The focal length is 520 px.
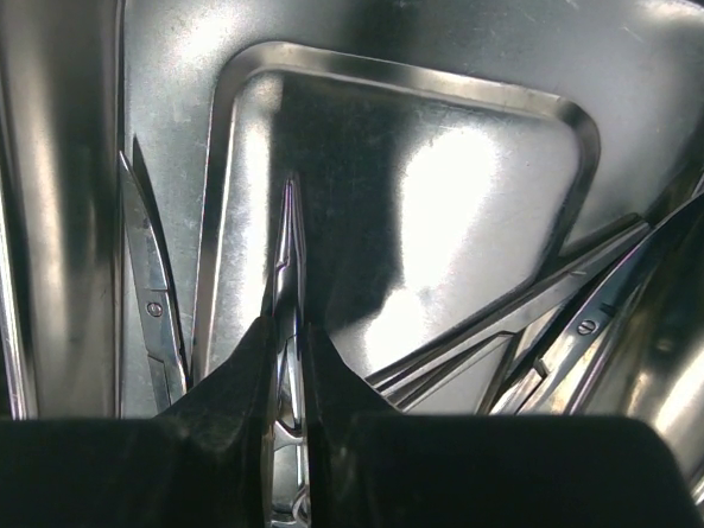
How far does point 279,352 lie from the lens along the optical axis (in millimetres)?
146

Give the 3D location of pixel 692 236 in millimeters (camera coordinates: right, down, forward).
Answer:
(85, -7, 137)

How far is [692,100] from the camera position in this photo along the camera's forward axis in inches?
5.01

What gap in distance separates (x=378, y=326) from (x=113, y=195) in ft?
0.271

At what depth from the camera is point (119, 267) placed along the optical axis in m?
0.141

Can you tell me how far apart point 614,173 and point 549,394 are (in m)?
0.068

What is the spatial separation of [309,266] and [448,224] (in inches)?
1.54

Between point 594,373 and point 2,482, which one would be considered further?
point 594,373

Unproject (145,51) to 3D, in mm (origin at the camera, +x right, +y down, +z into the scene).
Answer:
(-50, -51, 119)

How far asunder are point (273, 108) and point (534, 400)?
0.380 feet

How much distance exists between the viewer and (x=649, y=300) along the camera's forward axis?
0.479ft

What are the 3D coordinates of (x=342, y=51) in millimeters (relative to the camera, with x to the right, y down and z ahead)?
(-3, -49, 120)

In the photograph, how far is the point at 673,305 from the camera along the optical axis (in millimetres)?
142

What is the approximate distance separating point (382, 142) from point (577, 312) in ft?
0.240

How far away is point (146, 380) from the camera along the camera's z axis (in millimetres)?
160

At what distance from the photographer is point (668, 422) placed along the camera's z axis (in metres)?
0.136

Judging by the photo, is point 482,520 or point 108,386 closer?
point 482,520

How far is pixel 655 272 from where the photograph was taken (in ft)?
0.470

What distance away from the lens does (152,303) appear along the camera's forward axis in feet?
0.482

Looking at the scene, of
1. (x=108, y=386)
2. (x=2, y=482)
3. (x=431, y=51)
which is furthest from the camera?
(x=108, y=386)

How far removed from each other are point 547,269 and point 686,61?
5.7 centimetres

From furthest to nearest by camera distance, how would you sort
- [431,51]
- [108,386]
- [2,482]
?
[108,386]
[431,51]
[2,482]

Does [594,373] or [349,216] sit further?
[594,373]
